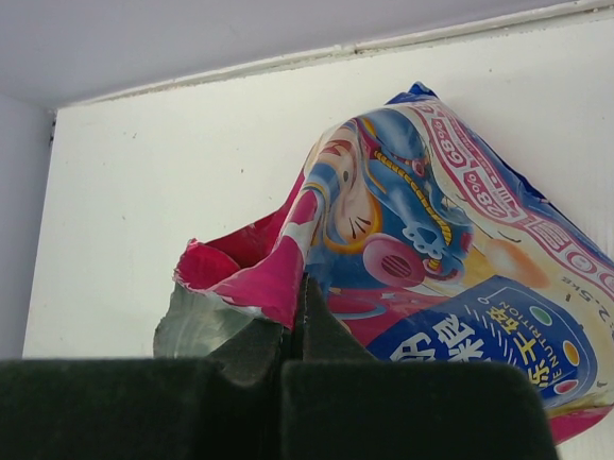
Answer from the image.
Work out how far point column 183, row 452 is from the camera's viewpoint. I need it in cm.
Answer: Approximately 3.4 centimeters.
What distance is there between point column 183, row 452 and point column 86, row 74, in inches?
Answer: Around 29.8 inches, point to point.
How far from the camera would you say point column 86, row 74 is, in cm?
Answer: 65.8 centimeters or so.
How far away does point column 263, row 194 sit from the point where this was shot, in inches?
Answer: The depth is 21.0 inches.
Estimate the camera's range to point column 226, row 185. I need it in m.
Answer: 0.567 meters from the camera.
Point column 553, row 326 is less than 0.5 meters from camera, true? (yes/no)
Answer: Yes
